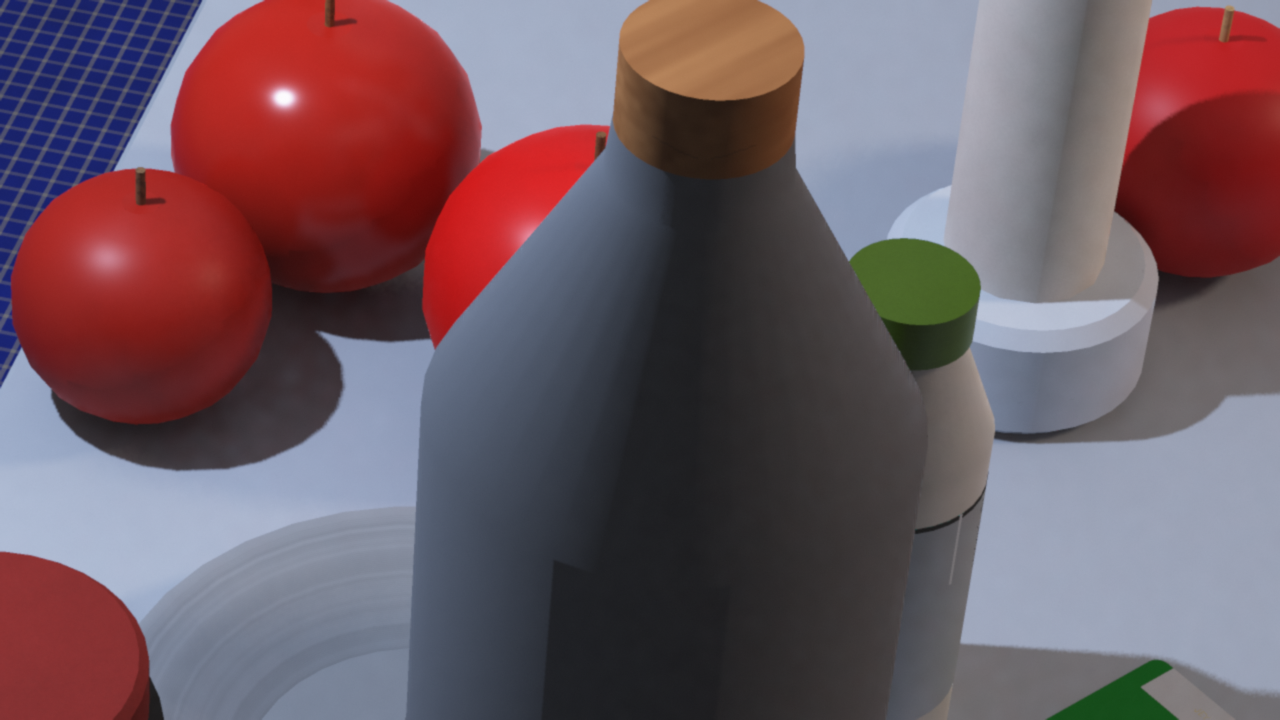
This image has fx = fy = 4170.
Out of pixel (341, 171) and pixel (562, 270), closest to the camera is pixel (562, 270).
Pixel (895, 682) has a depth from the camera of 96 cm.
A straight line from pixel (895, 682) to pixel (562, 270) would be 30 cm long.
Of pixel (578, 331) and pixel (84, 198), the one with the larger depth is pixel (84, 198).
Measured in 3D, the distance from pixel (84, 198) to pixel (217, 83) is 5 cm.
